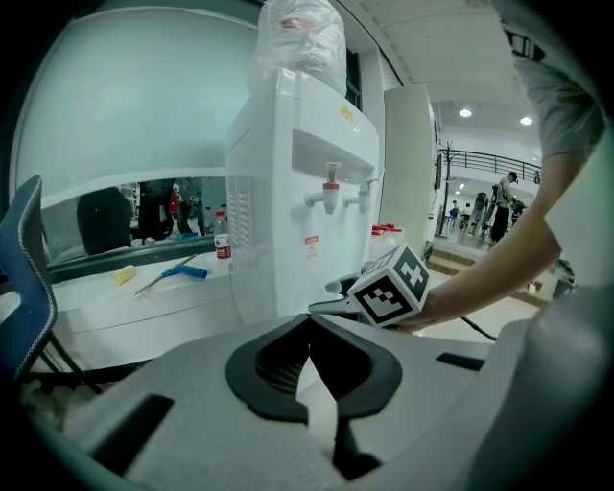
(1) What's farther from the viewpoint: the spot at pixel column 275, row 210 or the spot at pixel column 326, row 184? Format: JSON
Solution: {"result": "spot at pixel column 326, row 184"}
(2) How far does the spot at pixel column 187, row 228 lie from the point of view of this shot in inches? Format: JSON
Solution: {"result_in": 33.8}
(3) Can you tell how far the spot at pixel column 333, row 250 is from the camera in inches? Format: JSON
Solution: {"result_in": 12.7}
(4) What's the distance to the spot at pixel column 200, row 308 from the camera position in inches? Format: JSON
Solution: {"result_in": 17.0}
